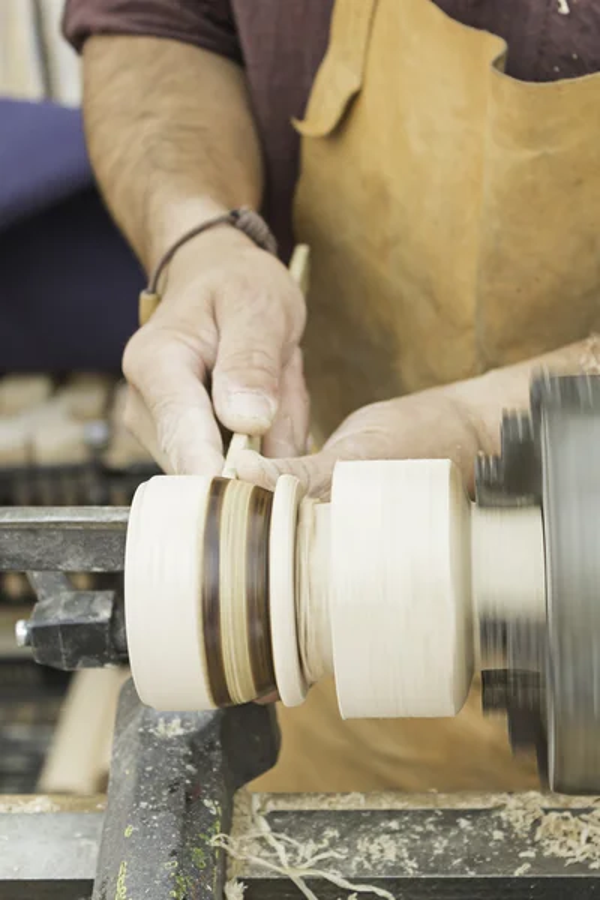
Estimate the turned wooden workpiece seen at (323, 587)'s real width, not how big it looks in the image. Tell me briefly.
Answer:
Roughly 106 millimeters.
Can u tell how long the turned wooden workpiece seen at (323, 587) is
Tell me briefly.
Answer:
Approximately 175 millimeters.
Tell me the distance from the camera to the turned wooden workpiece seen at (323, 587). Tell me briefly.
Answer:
Close to 664 millimeters.
